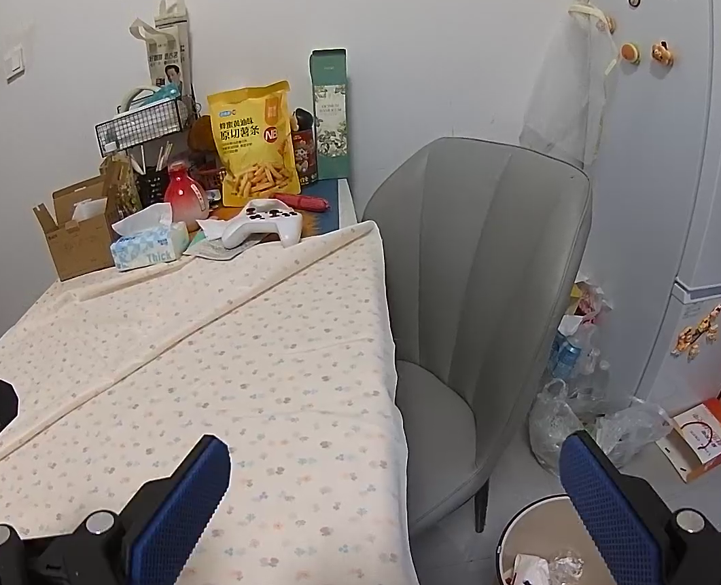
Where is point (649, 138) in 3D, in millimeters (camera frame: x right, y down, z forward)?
(712, -402, 813)

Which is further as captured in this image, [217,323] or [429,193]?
[429,193]

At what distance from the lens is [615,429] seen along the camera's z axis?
88.1cm

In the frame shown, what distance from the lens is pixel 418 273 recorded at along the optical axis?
2.694 ft

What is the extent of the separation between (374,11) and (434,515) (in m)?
1.18

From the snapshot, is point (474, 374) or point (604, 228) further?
point (604, 228)

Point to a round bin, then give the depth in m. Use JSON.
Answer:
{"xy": [512, 537], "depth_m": 0.576}

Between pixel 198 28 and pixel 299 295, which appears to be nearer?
pixel 299 295

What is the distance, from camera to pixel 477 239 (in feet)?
2.35

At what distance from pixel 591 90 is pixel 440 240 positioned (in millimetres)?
731

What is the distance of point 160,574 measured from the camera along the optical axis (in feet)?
0.21

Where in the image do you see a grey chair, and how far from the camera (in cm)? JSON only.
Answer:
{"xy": [482, 286], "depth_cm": 69.9}

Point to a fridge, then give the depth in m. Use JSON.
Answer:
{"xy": [713, 157], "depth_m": 0.617}

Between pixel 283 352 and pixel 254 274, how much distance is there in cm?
17.4

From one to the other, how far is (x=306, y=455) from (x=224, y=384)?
14.1cm

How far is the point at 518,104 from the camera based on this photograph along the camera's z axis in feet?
3.55

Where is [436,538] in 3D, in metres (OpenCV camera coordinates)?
(0.187, 0.631, 0.926)

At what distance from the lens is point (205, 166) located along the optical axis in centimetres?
105.6

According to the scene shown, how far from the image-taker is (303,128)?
3.258 ft

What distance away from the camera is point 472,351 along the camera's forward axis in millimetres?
736
